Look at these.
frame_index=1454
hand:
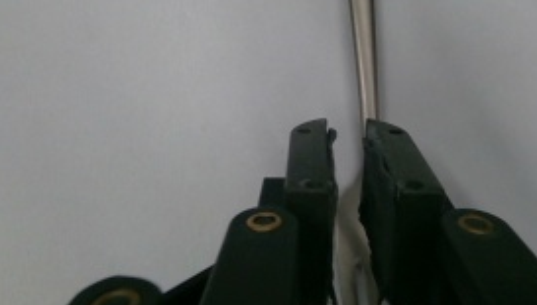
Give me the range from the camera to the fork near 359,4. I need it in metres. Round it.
0.13

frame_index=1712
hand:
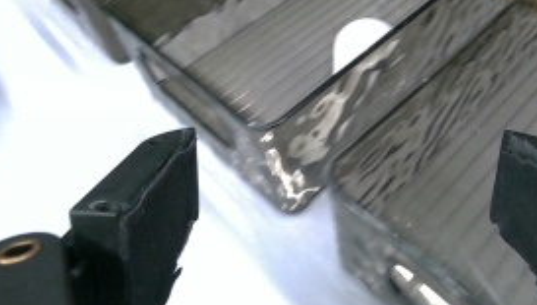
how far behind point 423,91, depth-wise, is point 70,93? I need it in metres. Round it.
0.15

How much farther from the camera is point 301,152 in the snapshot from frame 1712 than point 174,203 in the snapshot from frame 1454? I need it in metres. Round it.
0.07

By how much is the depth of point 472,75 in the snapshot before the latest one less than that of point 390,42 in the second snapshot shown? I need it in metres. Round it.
0.07

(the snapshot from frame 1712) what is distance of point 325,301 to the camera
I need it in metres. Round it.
0.20

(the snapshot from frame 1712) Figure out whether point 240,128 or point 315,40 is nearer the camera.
point 240,128

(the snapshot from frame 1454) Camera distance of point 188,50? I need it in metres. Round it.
0.14

